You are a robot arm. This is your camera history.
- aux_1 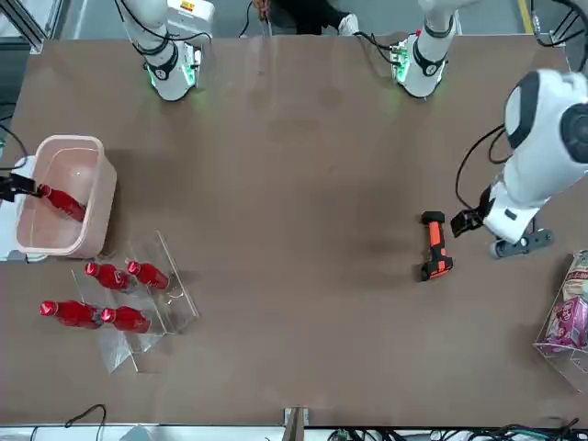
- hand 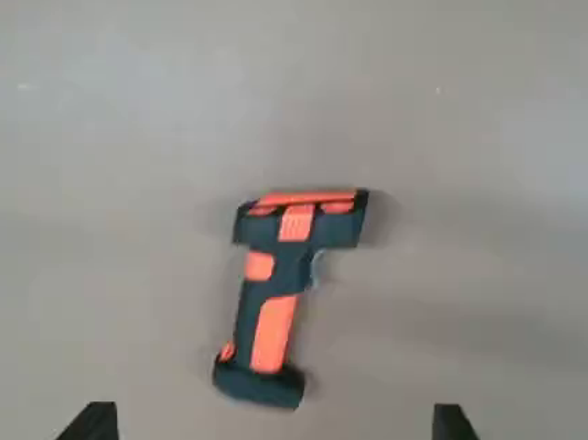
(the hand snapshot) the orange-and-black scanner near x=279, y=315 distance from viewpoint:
17.2 inches
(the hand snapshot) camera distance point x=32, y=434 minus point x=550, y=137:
3.1 inches
